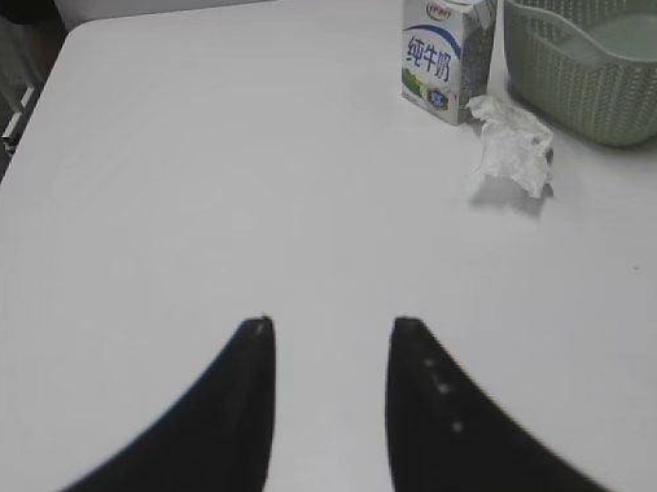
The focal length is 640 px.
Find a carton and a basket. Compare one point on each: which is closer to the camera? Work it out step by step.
Carton: at (449, 8), depth ≈ 47.1 cm
Basket: at (618, 18), depth ≈ 60.1 cm
Depths: 47.1 < 60.1
Closer to the camera: carton
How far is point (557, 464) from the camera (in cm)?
7.4
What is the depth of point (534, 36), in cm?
47.5
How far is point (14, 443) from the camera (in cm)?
37.5
